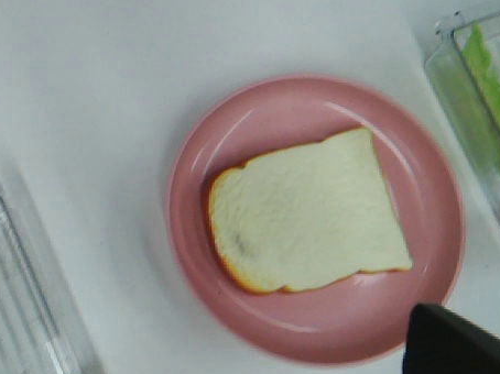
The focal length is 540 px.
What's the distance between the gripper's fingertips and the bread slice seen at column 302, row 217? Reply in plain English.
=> Estimated at 270 millimeters.
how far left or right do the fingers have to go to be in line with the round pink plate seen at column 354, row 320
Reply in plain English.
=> Probably 123 millimeters right.
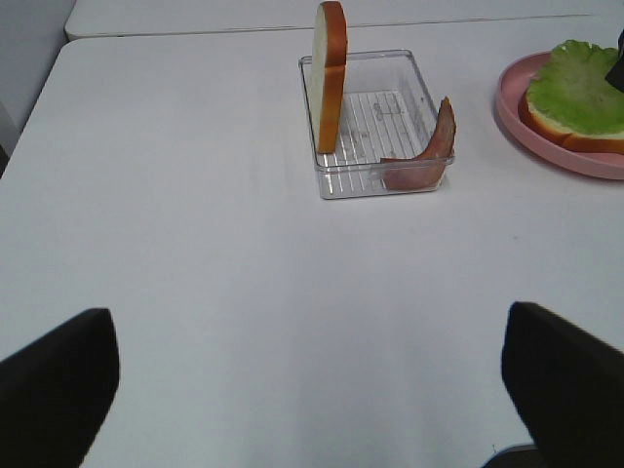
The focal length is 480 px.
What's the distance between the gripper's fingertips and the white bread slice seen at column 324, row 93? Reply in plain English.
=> Estimated at 379 millimeters.
